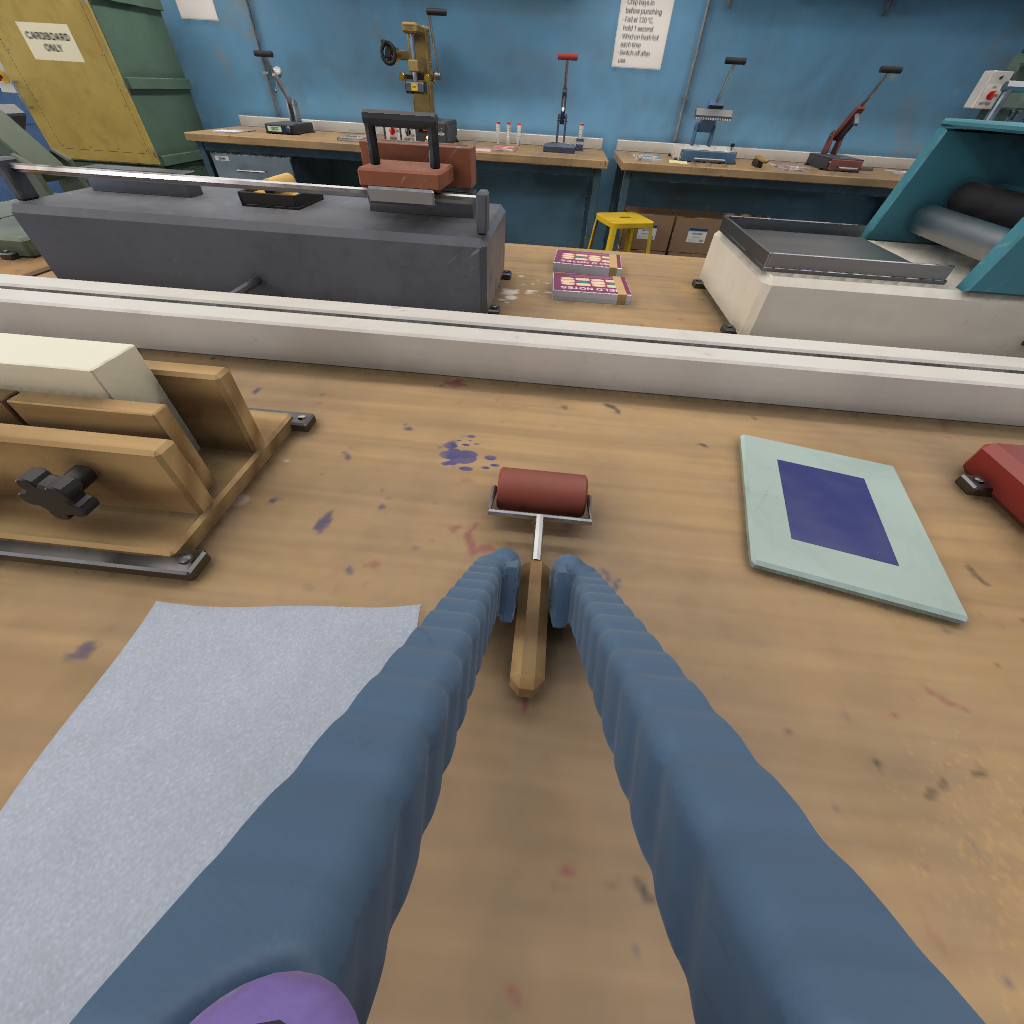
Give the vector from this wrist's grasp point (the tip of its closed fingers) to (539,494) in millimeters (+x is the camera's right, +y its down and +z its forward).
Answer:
(8, -70, 60)

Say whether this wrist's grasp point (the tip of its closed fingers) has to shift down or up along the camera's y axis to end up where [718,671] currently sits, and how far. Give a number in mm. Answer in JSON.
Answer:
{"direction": "down", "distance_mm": 59}

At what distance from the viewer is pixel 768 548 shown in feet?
1.159

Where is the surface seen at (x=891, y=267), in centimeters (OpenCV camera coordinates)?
(56.0, -36.1, 59.7)

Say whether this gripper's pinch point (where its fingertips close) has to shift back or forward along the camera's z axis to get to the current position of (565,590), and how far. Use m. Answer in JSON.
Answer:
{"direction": "back", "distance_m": 0.034}

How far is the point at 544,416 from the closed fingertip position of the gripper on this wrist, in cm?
26.5

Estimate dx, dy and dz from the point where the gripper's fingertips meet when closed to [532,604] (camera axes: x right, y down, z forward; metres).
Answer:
(-0.002, 0.011, -0.012)

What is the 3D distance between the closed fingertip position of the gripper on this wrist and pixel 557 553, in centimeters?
6.2

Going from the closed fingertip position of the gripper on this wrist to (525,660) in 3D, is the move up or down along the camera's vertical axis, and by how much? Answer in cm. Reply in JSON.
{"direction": "down", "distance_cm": 4.1}

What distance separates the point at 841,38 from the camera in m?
2.393

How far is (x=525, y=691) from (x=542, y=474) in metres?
0.184

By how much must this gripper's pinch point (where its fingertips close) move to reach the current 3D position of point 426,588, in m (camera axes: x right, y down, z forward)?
(-0.085, 0.007, 0.025)

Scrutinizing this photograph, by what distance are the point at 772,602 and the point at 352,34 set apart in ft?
13.224

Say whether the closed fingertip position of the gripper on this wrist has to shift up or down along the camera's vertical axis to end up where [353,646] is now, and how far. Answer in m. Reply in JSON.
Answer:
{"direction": "down", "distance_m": 0.041}

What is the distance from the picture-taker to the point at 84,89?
2.411m

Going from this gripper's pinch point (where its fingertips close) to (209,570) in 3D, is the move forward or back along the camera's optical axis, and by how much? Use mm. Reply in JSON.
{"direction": "forward", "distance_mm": 28}

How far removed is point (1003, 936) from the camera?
7.86 inches

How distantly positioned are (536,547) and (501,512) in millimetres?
46

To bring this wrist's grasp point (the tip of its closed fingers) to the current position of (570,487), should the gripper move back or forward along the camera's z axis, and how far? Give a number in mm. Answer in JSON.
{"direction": "forward", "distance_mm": 59}

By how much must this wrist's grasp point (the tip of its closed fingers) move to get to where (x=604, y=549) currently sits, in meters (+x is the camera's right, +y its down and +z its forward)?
(0.065, -0.021, 0.060)
